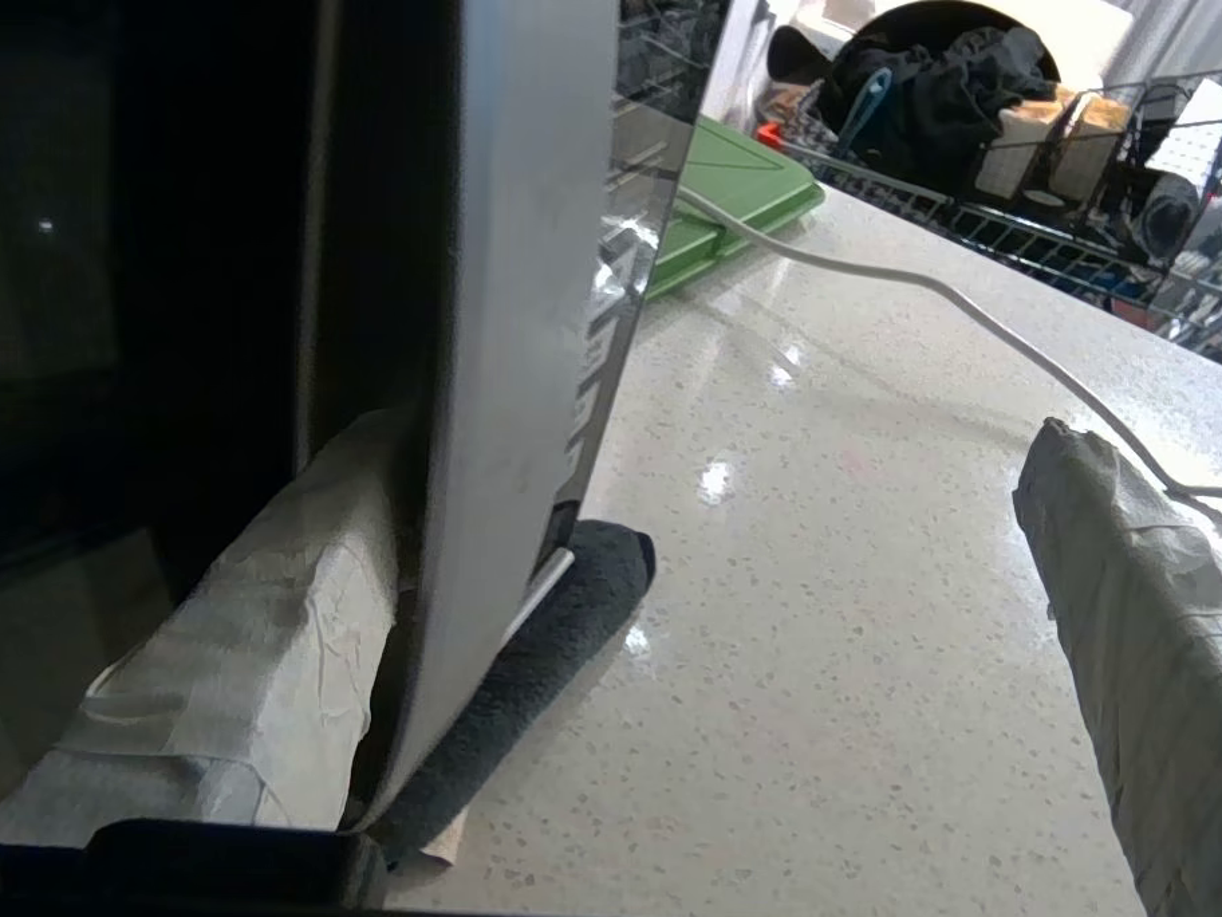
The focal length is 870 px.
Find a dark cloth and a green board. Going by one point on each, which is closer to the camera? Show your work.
Dark cloth: pixel (934, 125), depth: about 107.9 cm
Green board: pixel (742, 176), depth: about 59.6 cm
Compare the depths: 59.6 < 107.9
Closer to the camera: green board
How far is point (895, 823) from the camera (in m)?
0.288
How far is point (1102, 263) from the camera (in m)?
1.063
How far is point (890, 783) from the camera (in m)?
0.299
